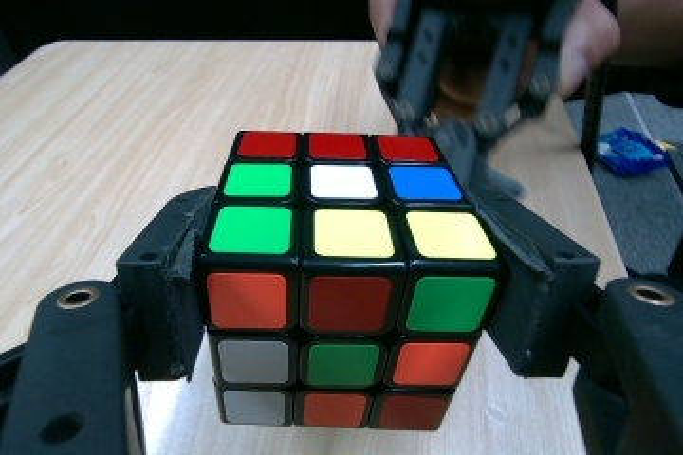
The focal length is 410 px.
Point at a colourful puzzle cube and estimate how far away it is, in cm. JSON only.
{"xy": [346, 285], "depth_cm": 7.9}
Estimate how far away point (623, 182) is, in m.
1.309
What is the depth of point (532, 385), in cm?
20.0
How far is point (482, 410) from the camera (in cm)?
19.4
